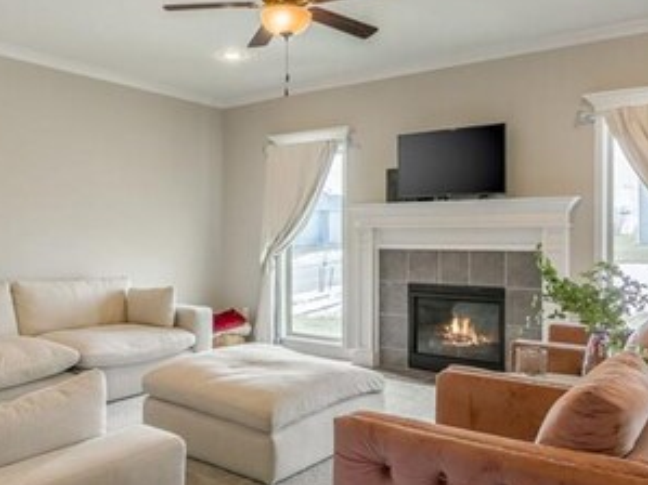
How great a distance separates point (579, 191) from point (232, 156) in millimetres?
3552

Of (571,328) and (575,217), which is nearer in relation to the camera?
(571,328)

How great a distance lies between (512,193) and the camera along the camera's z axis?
4678 mm

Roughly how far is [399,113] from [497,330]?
2035 millimetres

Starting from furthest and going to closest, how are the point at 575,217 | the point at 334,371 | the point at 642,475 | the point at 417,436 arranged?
1. the point at 575,217
2. the point at 334,371
3. the point at 417,436
4. the point at 642,475

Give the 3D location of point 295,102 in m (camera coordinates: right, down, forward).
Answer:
(-0.27, -1.37, 5.94)

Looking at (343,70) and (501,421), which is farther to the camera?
(343,70)

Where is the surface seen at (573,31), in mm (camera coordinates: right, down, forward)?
(1791, -1511, 4309)

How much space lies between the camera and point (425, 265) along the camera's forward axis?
5.12 meters

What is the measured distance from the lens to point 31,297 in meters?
4.56

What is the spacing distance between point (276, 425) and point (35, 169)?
10.7 feet

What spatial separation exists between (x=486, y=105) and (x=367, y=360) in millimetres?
2427

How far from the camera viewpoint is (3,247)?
4.71 m

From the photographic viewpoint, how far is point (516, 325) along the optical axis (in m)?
4.60

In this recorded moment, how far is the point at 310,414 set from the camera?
310 cm

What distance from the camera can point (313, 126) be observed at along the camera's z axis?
581 centimetres

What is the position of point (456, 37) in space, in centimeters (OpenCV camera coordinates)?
(99, -152, 449)

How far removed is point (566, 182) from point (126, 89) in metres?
3.91

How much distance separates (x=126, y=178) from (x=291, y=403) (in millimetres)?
3380

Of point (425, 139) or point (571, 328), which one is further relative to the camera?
point (425, 139)

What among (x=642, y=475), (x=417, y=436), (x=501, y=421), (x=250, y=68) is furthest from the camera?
(x=250, y=68)

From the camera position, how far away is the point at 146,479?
68.0 inches

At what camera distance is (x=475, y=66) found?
4.87 m
